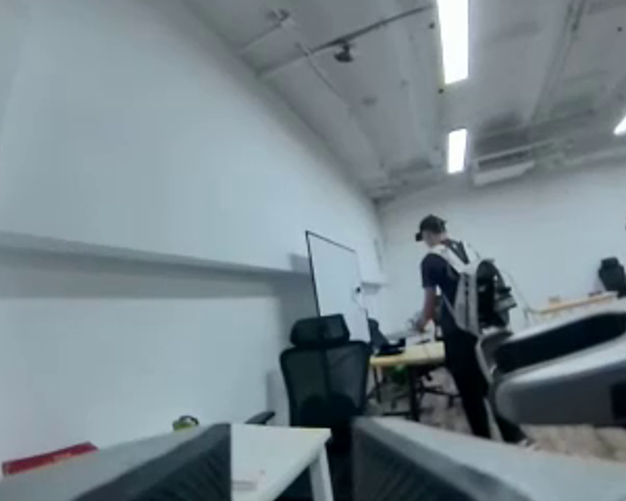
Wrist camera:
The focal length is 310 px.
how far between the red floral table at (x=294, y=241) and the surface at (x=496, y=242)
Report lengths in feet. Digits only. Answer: not found
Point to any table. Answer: (x=277, y=466)
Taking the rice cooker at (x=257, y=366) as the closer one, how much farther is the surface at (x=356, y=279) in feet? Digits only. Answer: not found
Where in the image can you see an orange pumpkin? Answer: no orange pumpkin in this image
